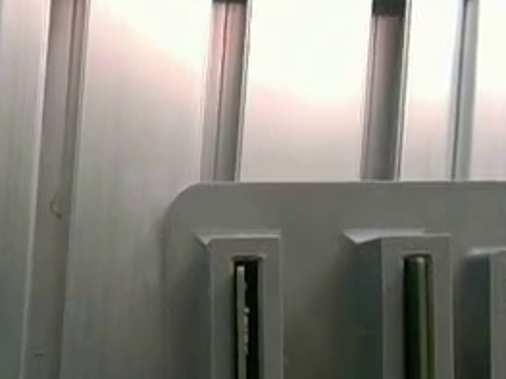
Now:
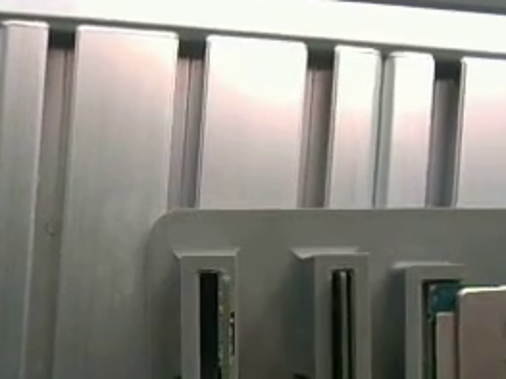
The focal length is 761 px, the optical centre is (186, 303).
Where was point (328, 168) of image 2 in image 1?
[397, 133]
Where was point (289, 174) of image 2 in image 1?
[350, 140]
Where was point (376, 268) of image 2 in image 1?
[455, 254]
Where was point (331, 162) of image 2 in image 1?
[402, 126]
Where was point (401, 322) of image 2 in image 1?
[491, 322]
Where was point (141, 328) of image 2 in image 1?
[167, 327]
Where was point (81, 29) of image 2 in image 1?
out of view
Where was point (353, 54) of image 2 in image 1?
out of view
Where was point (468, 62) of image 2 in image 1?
out of view
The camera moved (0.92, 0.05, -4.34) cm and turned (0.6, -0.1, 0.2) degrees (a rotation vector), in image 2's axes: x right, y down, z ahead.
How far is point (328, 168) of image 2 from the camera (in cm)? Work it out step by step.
Match in image 1: (397, 133)
Lens distortion: small
With the camera's turn undone = (397, 133) rotated by (-0.6, 0.1, -0.2) degrees = (397, 141)
Shift in x = 397 − 328 = 69 px
Pixels from centre = 397 − 186 = 211 px
Depth = (focal length × move right − pixels from centre × move ahead) ÷ shift = (761 × 0.92 − 211 × (-4.34)) ÷ 69 = (700.12 − (-915.74)) ÷ 69 = 1615.86 ÷ 69 = 23.4 cm
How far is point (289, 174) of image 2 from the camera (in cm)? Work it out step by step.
Match in image 1: (350, 140)
Lens distortion: small
With the camera's turn undone = (350, 140) rotated by (-0.6, 0.1, -0.2) degrees = (350, 148)
Shift in x = 350 − 289 = 61 px
Pixels from centre = 350 − 186 = 164 px
Depth = (focal length × move right − pixels from centre × move ahead) ÷ shift = (761 × 0.92 − 164 × (-4.34)) ÷ 61 = (700.12 − (-711.76)) ÷ 61 = 1411.88 ÷ 61 = 23.1 cm
